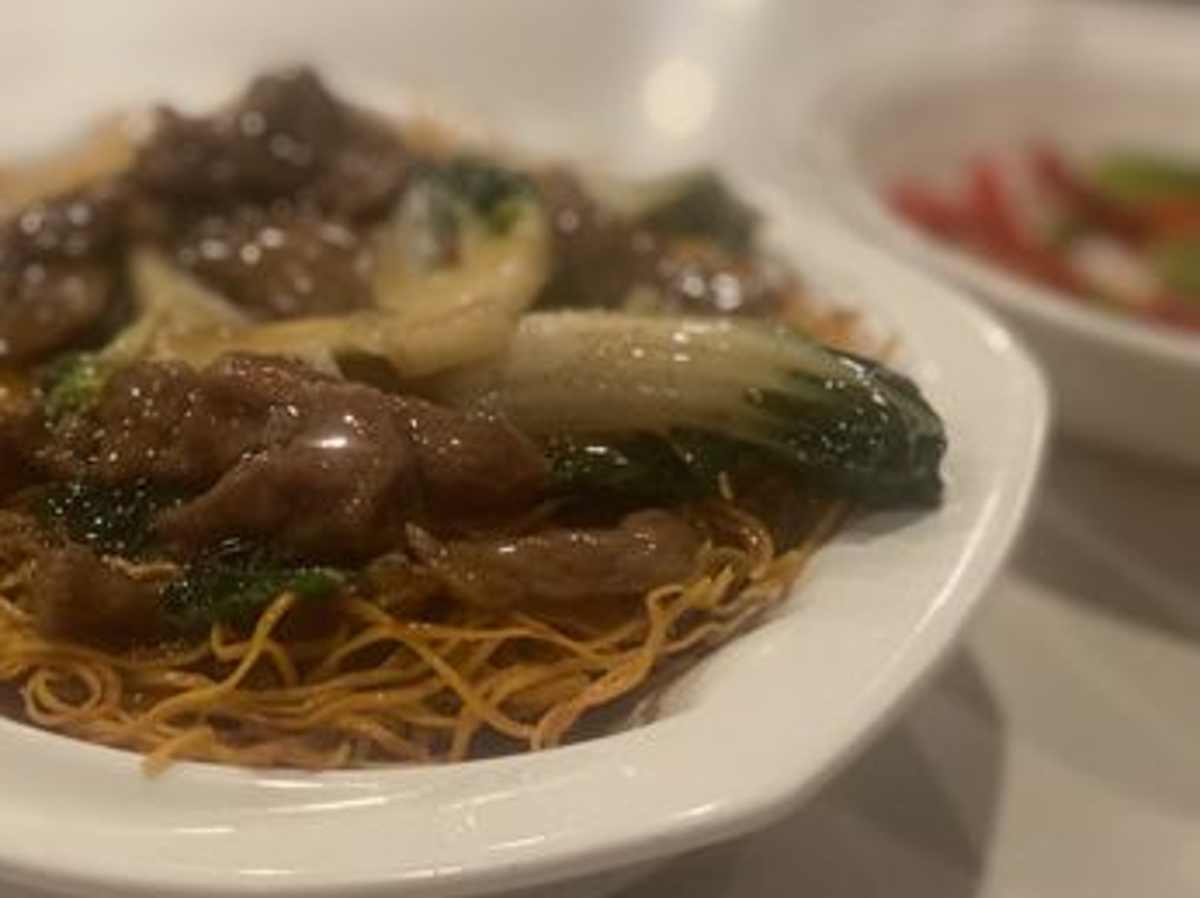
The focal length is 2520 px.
If I'm looking through this camera, how far away is the white plate at (251, 823)?
39.1 cm
